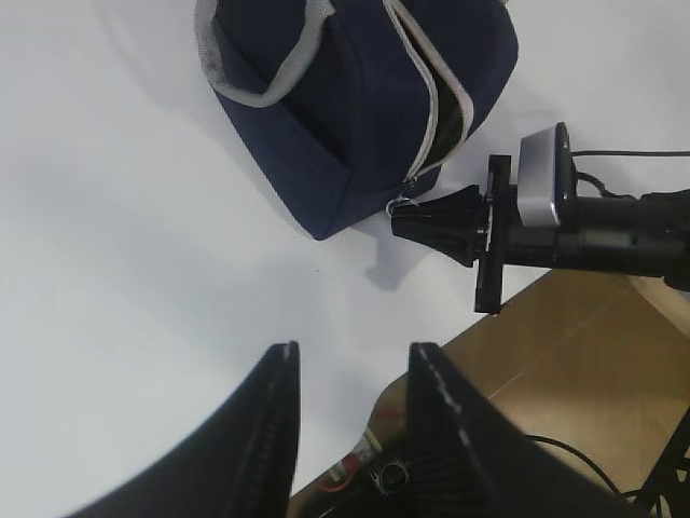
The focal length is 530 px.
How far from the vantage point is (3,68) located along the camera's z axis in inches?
19.77

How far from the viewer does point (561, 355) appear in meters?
1.324

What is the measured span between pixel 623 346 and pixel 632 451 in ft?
0.817

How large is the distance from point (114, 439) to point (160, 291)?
12.0 cm

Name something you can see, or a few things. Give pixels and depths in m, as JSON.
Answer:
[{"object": "lunch bag", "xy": [356, 120], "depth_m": 0.354}]

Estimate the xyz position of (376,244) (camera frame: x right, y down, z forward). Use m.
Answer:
(0.031, 0.003, 0.510)

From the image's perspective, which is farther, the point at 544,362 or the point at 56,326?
the point at 544,362

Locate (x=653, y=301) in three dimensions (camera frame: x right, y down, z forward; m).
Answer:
(0.821, 0.160, 1.424)

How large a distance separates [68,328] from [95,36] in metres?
0.292

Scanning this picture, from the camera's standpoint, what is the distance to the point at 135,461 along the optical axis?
0.412 m

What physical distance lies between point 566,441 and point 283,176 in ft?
3.661

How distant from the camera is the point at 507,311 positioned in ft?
4.383

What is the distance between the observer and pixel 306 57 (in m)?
0.354

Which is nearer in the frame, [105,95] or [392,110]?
[392,110]

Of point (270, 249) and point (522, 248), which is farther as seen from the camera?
point (270, 249)

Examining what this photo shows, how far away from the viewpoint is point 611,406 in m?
1.308

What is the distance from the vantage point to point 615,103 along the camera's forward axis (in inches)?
24.53

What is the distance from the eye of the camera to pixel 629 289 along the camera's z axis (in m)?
1.420
